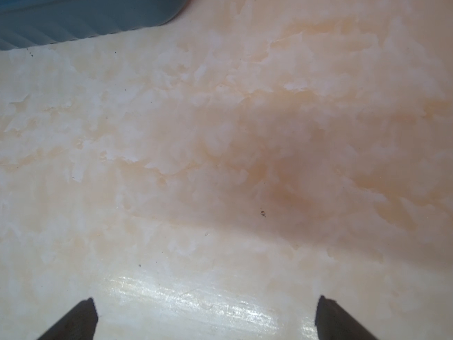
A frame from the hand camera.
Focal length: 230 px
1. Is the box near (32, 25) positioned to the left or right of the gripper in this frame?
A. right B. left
B
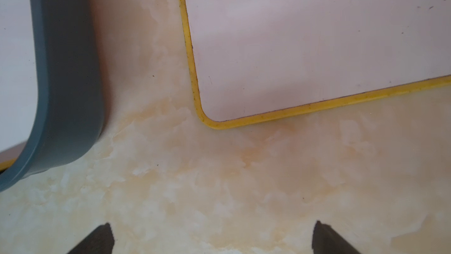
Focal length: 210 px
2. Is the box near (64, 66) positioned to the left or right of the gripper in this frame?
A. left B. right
A
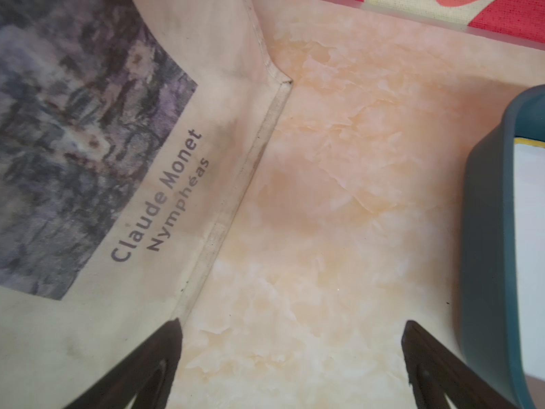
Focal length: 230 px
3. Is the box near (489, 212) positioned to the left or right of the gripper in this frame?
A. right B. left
A
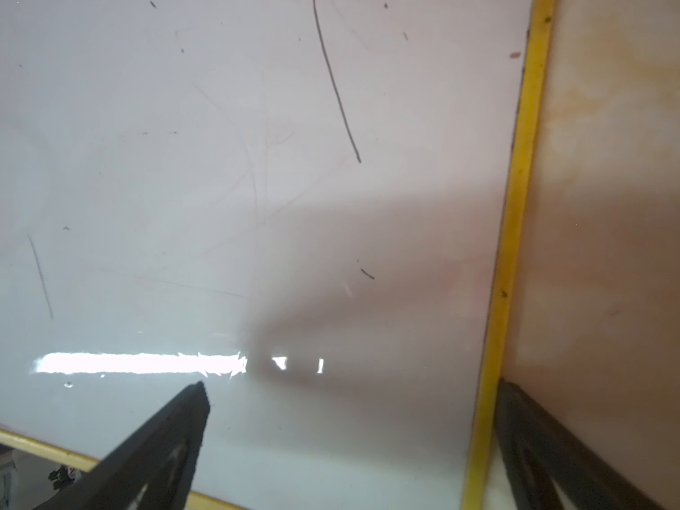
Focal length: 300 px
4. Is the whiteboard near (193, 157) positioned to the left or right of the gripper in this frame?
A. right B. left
B
